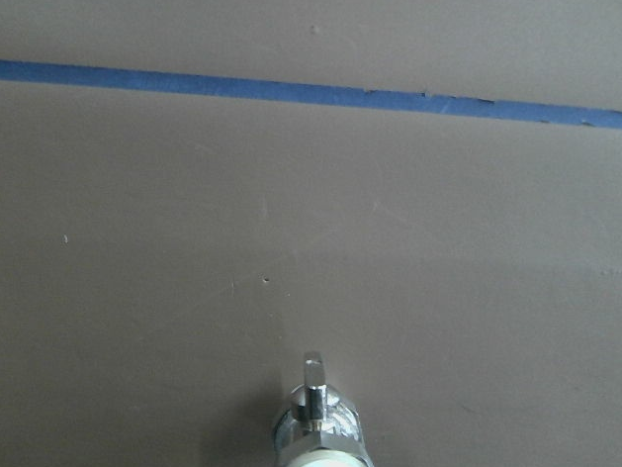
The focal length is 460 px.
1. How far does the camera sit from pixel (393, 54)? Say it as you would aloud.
Twenty-four centimetres.
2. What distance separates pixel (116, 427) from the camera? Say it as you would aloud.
Twenty-three centimetres.
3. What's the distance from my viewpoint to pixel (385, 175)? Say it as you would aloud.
Twenty-four centimetres.
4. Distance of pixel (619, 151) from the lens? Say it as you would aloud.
Twenty-five centimetres.
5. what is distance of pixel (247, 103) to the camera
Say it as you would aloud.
Twenty-four centimetres.
